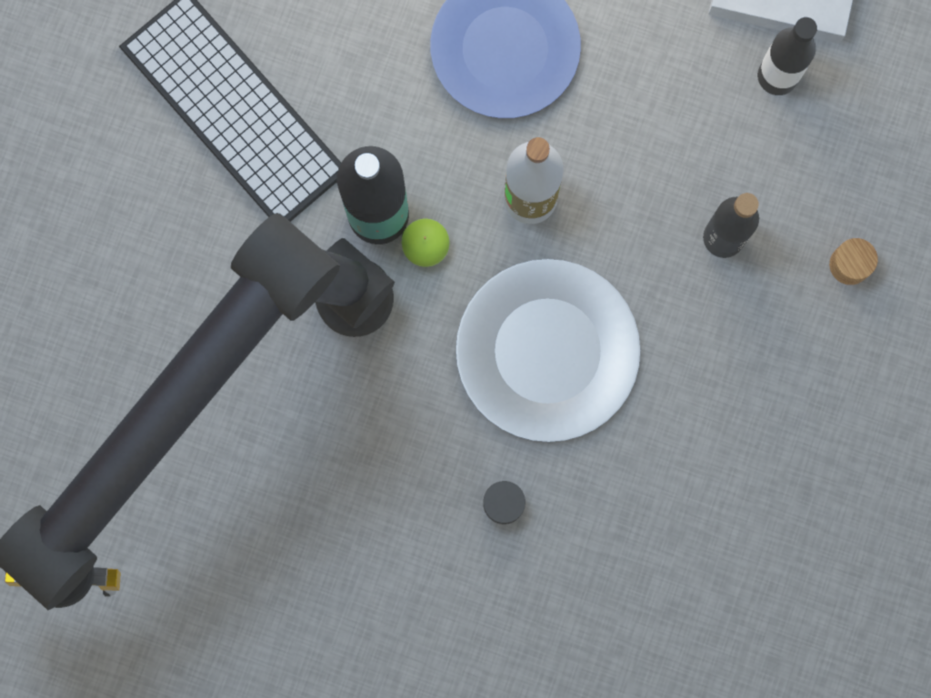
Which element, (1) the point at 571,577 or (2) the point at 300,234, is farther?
(1) the point at 571,577

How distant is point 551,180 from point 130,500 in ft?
2.444

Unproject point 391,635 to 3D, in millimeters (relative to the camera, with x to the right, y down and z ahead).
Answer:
(-103, 399, 2654)

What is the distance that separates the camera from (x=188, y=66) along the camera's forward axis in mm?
2744

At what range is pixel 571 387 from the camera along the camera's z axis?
269.5 cm

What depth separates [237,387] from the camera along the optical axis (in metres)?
2.700

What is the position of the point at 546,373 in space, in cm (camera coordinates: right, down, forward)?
(11.5, 3.5, 269.7)

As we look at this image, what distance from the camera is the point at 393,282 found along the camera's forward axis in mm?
2570

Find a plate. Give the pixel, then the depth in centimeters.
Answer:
(505, 54), 275.9 centimeters

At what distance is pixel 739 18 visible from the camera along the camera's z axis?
275.5cm

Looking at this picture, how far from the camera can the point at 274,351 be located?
8.879 feet

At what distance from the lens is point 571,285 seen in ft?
8.882

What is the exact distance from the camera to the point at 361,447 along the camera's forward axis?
268.8 centimetres

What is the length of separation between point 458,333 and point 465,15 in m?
0.465

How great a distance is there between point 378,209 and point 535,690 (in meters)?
0.705

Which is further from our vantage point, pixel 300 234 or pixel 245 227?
pixel 245 227

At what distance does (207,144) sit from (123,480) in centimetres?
70.2
